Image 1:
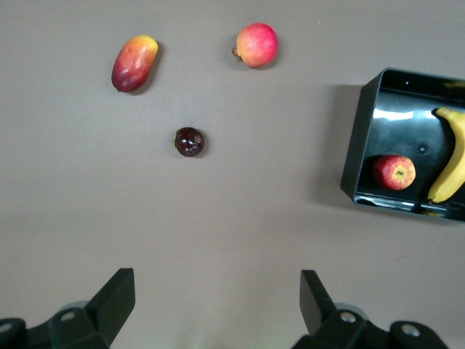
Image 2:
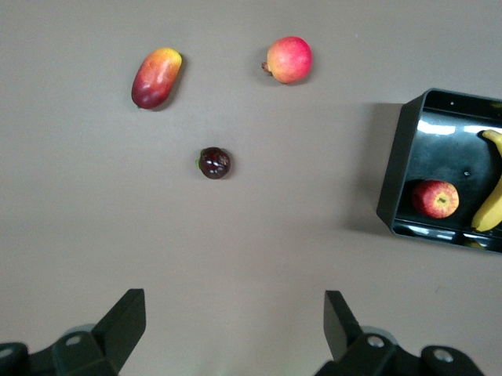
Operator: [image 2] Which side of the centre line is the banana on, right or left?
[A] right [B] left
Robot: [A] right
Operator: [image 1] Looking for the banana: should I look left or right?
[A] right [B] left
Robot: [A] right
